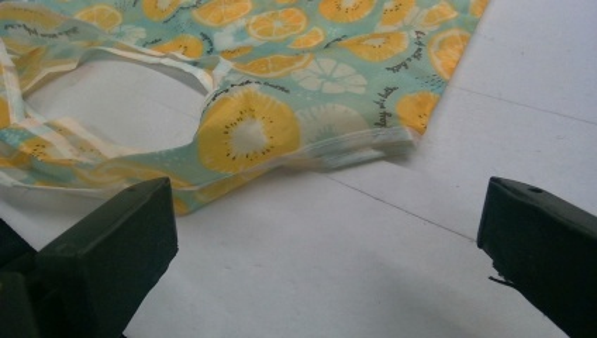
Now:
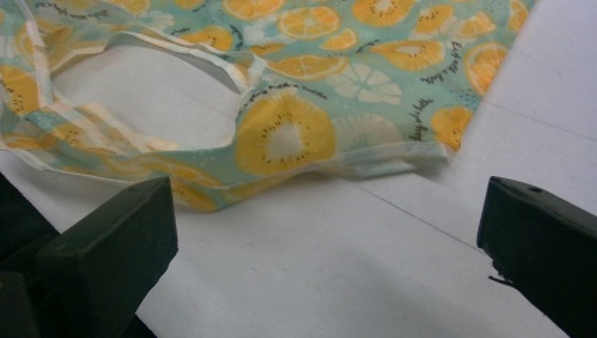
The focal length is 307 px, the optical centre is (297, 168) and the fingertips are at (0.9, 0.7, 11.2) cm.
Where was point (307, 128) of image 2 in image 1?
[270, 122]
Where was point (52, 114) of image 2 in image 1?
[20, 130]
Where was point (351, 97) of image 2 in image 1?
[315, 90]
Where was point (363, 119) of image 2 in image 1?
[327, 109]
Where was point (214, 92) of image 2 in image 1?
[186, 98]
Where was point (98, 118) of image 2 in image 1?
[69, 132]
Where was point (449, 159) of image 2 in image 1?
[416, 143]
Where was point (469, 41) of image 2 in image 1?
[432, 29]
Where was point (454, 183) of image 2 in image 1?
[423, 167]
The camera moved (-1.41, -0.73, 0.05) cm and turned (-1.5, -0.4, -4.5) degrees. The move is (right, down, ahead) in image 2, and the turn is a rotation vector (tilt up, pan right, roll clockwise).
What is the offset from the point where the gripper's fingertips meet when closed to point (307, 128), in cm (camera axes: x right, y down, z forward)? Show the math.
In image 1: (270, 122)
Lens distortion: small
Without the rotation = (270, 122) rotated by (1.5, 0.4, 4.5) degrees = (276, 112)
Disparity in x = 276 − 307 = -31 px
Pixels from centre = 276 − 297 = -21 px
Depth = (focal length × move right − pixels from centre × move ahead) / disparity = (307 × (-1.41) − (-21) × 0.05) / (-31) = (-432.87 − (-1.05)) / (-31) = -431.82 / (-31) = 13.9 cm
Right of the camera = (x − centre x) × depth / focal length = (307 − 297) × 13.9 / 307 = 0.5 cm
Down from the camera = (y − centre y) × depth / focal length = (128 − 168) × 13.9 / 307 = -1.8 cm
From the fingertips = (right, down, depth) − fingertips = (0.5, -1.8, 13.9) − (0.9, 0.7, 11.2) = (-0.4, -2.5, 2.7) cm
Would closing now pinch that exact spot? no
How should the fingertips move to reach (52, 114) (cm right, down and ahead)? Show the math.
In image 1: (20, 130)
Lens distortion: small
Without the rotation = (20, 130) rotated by (1.5, 0.4, 4.5) degrees = (27, 101)
Disparity in x = 27 − 52 = -25 px
Pixels from centre = 27 − 297 = -270 px
Depth = (focal length × move right − pixels from centre × move ahead) / disparity = (307 × (-1.41) − (-270) × 0.05) / (-25) = (-432.87 − (-13.5)) / (-25) = -419.37 / (-25) = 16.8 cm
Right of the camera ≈ -13.6 cm
Down from the camera ≈ -3.0 cm
From the fingertips = (right, down, depth) − fingertips = (-13.6, -3.0, 16.8) − (0.9, 0.7, 11.2) = (-14.5, -3.7, 5.6) cm
Would closing now pinch that exact spot? no
